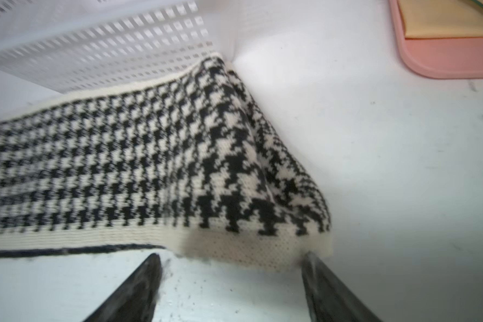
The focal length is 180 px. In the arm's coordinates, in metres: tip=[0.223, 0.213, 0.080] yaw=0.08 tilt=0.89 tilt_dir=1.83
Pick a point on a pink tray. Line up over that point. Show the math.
Pink tray: at (438, 58)
Where the gripper would land: (247, 254)
Offset right in the image ≈ 0.200 m
Offset up in the image ≈ 0.172 m
Image right, in the arm's axes = (cos(yaw), sin(yaw)) = (cos(0.08), sin(0.08)) = (0.997, 0.080)
Image up, in the arm's axes = (-sin(yaw), cos(yaw)) = (-0.080, 0.997)
Move = offset right × image right + offset up × image up = 0.200 × (0.997, 0.080) + 0.172 × (-0.080, 0.997) = (0.186, 0.187) m
Goal = tip + move = (0.223, 0.213) + (0.186, 0.187) = (0.409, 0.400) m
Distance to move = √(0.186² + 0.187²) = 0.264 m
Lined up before moving (within 0.02 m)? 0.264 ≥ 0.02, so no
